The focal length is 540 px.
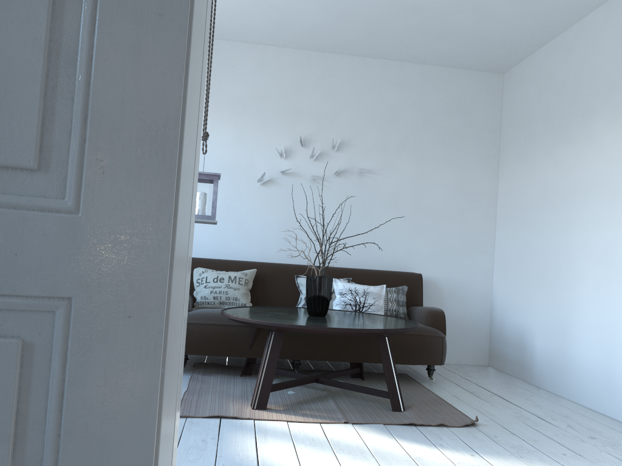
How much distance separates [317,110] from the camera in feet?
16.2

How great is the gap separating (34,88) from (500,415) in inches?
127

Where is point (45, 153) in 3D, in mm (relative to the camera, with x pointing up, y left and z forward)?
(122, 360, 730)

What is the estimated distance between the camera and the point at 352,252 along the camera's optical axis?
495 cm

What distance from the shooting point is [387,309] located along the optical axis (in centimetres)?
448

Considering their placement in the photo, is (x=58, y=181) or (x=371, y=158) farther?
(x=371, y=158)

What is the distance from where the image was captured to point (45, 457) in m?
0.72

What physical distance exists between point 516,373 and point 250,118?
3.22m

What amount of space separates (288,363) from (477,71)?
129 inches

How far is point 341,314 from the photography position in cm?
390

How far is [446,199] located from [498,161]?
2.10 feet

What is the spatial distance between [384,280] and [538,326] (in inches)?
50.9

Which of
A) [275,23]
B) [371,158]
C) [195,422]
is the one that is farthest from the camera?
[371,158]

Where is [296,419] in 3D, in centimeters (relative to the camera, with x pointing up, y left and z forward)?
(-95, 8, 289)

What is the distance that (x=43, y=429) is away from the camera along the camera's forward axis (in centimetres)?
72

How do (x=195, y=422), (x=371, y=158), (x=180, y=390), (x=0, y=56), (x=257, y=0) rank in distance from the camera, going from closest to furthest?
(x=0, y=56) < (x=180, y=390) < (x=195, y=422) < (x=257, y=0) < (x=371, y=158)

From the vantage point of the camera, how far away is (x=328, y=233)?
493cm

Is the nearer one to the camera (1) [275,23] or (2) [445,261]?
(1) [275,23]

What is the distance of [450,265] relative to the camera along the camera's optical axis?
5.07 metres

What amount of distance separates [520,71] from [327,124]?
1816 mm

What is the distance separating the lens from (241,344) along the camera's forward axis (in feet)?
12.5

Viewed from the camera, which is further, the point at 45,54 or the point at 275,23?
the point at 275,23

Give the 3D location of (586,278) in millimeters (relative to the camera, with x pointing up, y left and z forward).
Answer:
(-247, -1922, 3757)
